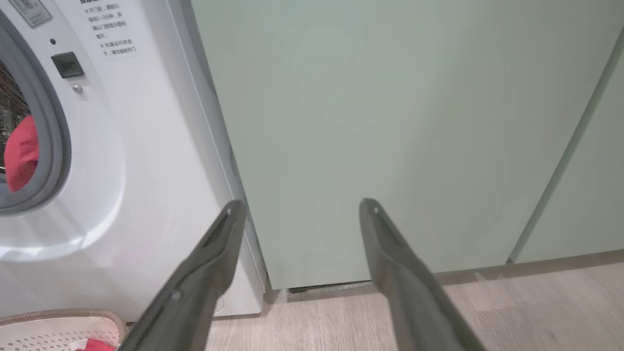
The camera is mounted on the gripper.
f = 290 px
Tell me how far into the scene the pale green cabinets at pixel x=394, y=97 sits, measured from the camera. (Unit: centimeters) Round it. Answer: 32
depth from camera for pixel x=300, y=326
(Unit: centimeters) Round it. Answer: 55
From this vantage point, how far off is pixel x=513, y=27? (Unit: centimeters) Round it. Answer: 29
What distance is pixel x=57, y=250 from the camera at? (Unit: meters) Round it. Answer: 0.41
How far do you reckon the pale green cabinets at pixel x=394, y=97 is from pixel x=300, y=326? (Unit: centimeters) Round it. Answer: 46
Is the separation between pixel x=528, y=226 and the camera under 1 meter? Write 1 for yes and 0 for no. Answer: 1
